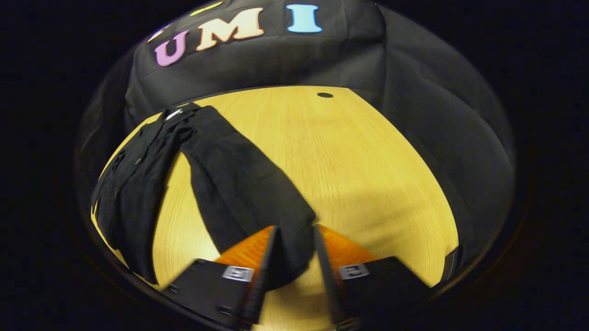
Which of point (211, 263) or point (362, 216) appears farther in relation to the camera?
point (362, 216)

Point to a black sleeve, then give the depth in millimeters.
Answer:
(239, 179), 204 millimeters

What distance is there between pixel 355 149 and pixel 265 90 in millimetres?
462

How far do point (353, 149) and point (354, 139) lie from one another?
0.037 meters

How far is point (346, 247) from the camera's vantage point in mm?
98

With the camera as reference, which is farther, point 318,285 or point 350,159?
point 350,159

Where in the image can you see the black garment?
(133, 184)

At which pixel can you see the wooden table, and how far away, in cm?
[368,165], 22.6 cm

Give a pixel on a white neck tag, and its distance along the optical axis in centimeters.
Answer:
(172,114), 39.3 centimeters

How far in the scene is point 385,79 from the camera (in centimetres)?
56.1

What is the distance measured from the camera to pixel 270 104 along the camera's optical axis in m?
0.390

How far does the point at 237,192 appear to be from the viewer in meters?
0.190

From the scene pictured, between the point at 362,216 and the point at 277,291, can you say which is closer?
the point at 277,291

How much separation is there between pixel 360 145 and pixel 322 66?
2.191 feet

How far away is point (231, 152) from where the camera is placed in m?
0.239

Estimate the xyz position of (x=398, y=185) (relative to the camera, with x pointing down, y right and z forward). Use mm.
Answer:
(10, 171, 199)

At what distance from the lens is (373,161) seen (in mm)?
233

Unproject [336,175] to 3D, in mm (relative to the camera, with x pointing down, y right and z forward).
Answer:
(-8, 65, 212)

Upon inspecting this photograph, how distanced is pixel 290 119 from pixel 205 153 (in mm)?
200

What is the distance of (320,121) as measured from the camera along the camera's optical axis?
31.5 cm

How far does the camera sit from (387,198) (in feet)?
0.607
